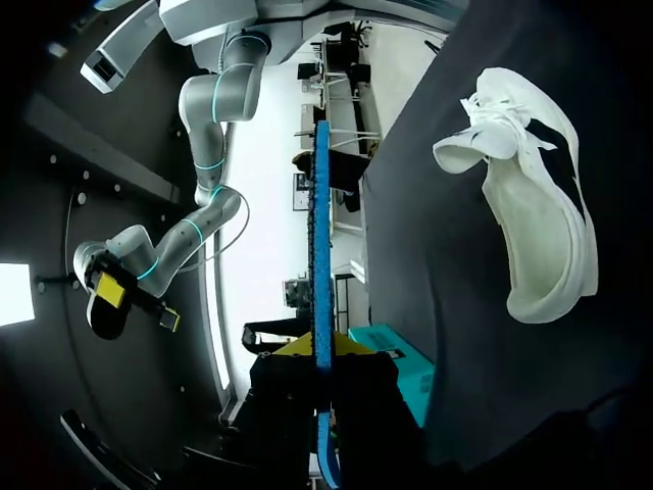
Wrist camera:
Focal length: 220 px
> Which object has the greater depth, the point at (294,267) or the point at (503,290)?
point at (294,267)
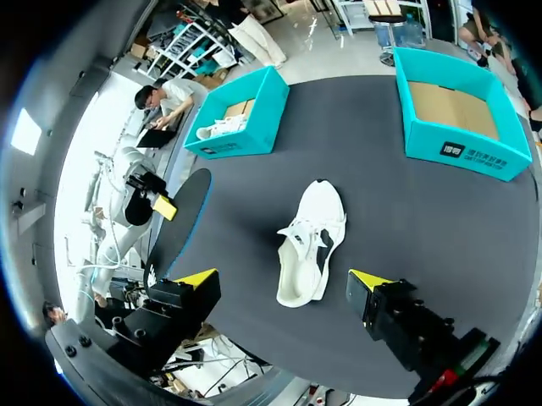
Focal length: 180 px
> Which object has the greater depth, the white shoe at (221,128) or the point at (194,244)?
point at (194,244)
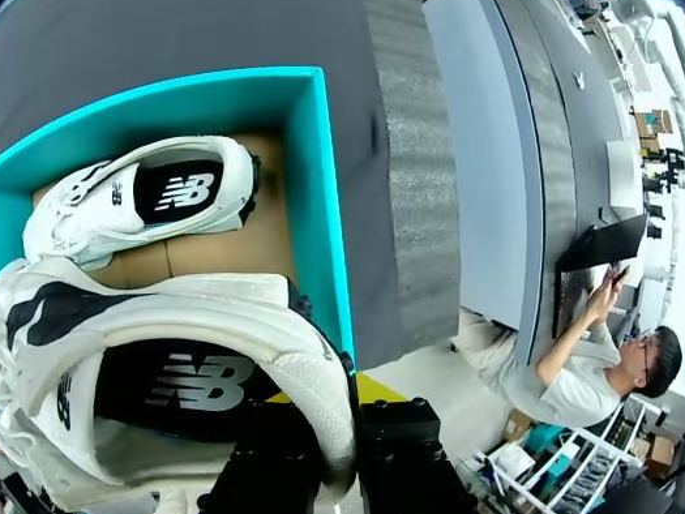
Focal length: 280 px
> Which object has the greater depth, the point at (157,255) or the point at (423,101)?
point at (423,101)
